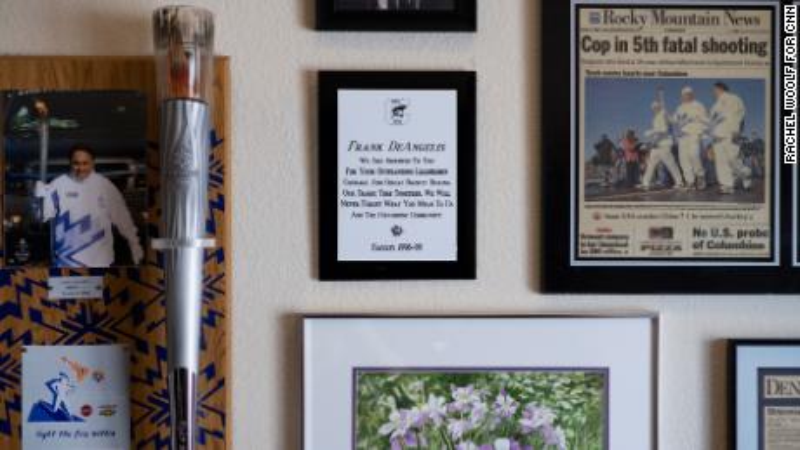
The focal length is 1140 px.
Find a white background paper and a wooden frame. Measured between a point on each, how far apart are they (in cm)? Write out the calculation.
White background paper: at (381, 131), depth ≈ 154.5 cm
Wooden frame: at (333, 174), depth ≈ 154.3 cm
Difference in the image plane ≈ 8.9 cm
Depth difference = 154.5 - 154.3 = 0.2 cm
Straight-line distance = sqrt(difference in the image plane^2 + depth difference^2) = sqrt(8.9^2 + 0.2^2) = 8.9 cm
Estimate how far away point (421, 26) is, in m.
1.542
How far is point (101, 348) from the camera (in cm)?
151.9
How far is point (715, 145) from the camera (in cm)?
155.8
